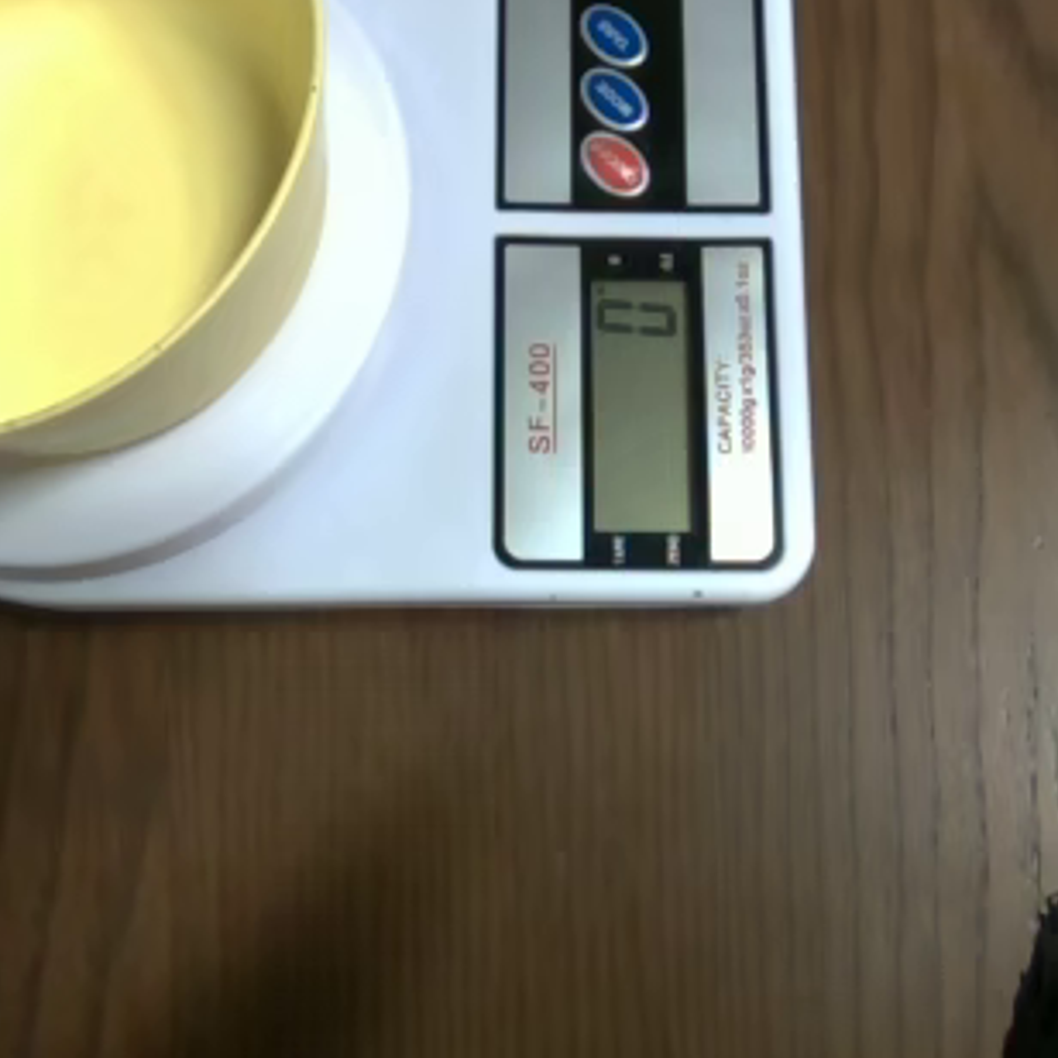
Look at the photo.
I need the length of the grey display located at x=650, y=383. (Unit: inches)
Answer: 2.1in.
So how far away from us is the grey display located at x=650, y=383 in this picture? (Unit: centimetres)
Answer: 22.0cm.
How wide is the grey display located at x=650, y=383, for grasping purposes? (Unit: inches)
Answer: 0.8in.
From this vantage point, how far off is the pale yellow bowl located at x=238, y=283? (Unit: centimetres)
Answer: 16.5cm.
